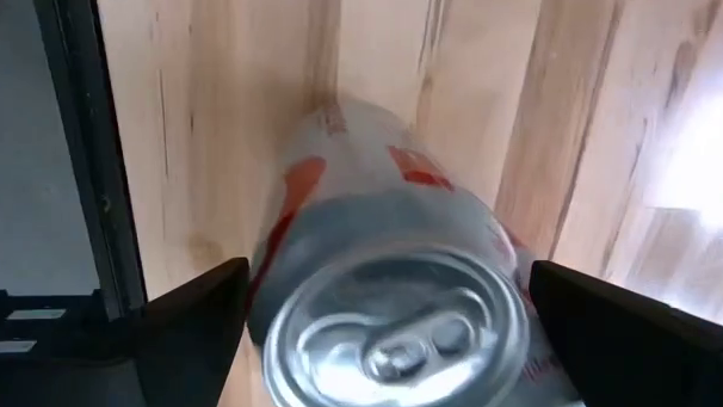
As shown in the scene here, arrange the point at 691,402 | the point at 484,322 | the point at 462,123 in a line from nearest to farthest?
the point at 691,402
the point at 484,322
the point at 462,123

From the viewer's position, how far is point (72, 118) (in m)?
0.170

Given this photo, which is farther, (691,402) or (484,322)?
(484,322)

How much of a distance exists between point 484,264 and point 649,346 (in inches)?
1.24

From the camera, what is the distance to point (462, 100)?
0.600 ft

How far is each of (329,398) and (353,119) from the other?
0.100 meters

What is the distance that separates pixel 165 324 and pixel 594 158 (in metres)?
0.212

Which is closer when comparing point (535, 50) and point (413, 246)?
point (413, 246)

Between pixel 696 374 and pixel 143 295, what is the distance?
0.229 metres

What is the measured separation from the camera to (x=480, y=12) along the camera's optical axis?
0.168 m

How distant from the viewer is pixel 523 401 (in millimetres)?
89

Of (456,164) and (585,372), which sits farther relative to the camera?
(456,164)

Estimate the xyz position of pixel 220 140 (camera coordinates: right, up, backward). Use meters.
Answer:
(-0.065, 0.029, -0.180)

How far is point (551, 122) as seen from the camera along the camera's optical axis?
0.629 feet

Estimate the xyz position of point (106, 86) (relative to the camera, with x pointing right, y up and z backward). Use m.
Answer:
(-0.109, 0.050, -0.166)

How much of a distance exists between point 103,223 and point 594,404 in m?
0.211

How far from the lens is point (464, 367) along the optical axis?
0.086 meters

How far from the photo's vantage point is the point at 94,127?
172 millimetres

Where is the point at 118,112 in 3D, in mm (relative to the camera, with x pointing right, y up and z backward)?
(-107, 40, -170)

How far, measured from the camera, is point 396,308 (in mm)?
80

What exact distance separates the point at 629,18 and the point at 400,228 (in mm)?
175

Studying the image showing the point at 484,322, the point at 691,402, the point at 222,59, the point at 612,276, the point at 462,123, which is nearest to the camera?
the point at 691,402

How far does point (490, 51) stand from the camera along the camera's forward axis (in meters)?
0.175
